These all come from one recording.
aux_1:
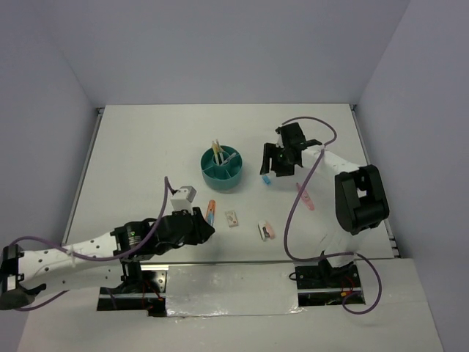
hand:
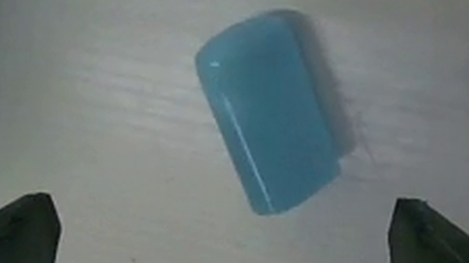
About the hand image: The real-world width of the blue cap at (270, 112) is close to 22 millimeters.
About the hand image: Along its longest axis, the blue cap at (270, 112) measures 41 millimeters.
